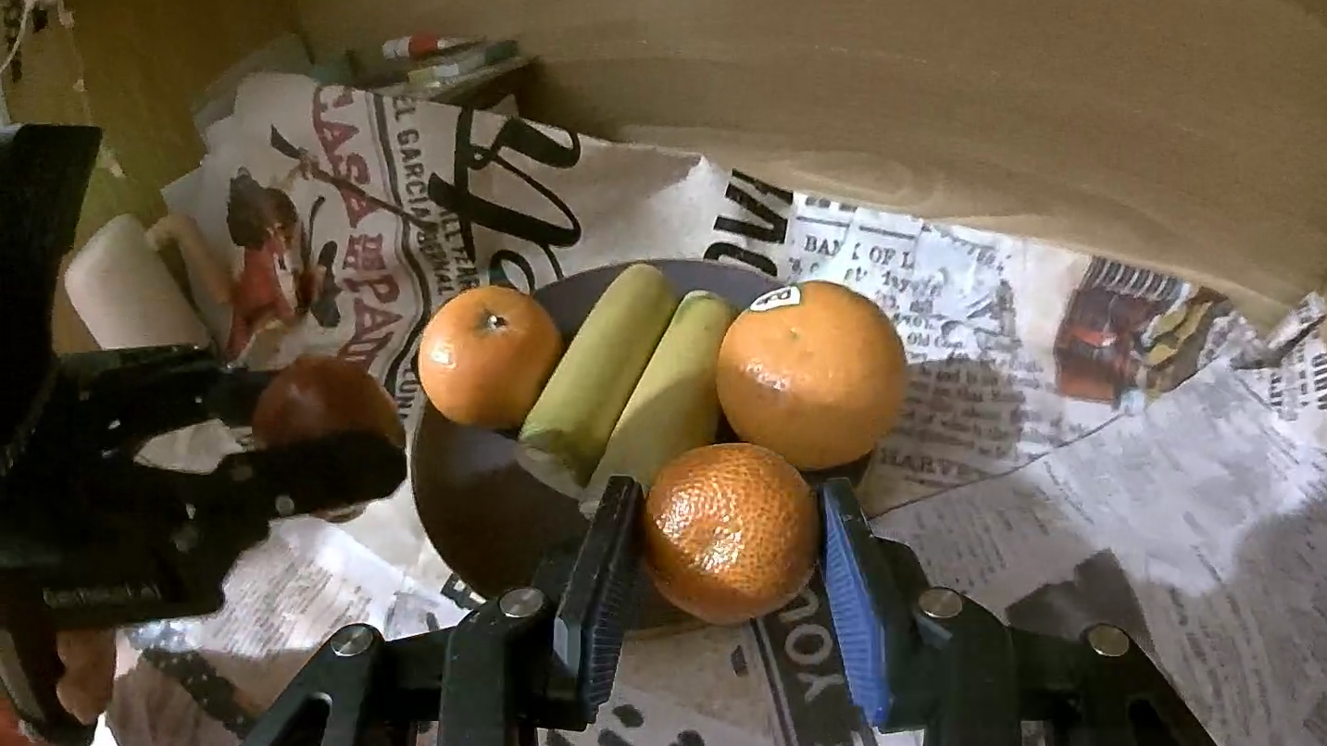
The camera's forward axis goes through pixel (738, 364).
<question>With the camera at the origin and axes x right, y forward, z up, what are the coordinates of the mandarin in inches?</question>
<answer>(0.0, 3.9, -1.3)</answer>
